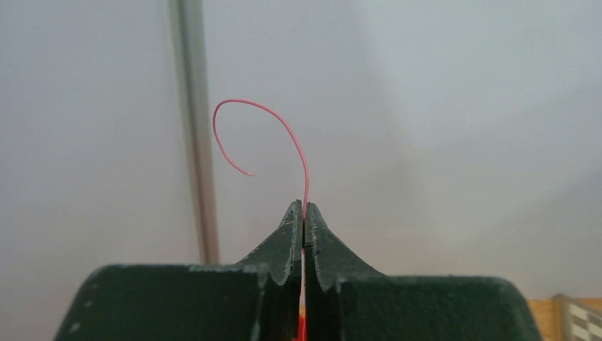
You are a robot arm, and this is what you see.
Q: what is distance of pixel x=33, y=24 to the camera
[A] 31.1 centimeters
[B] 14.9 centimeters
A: A
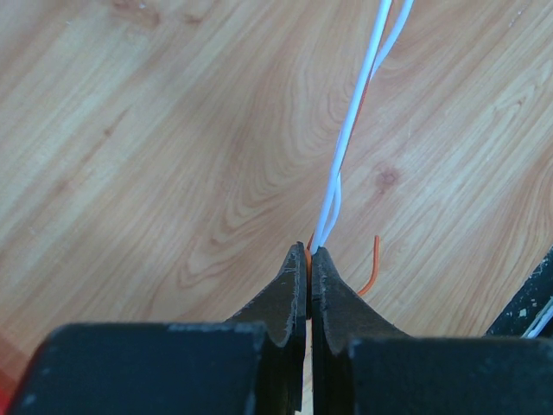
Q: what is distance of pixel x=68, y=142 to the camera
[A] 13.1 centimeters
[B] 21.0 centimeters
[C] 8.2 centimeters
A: B
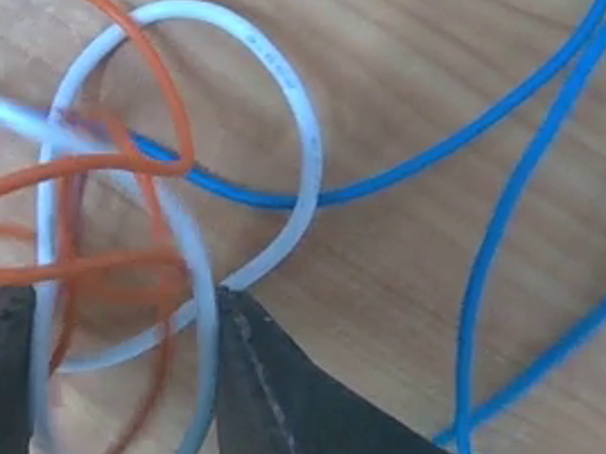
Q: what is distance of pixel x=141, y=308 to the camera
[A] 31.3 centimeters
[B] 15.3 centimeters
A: B
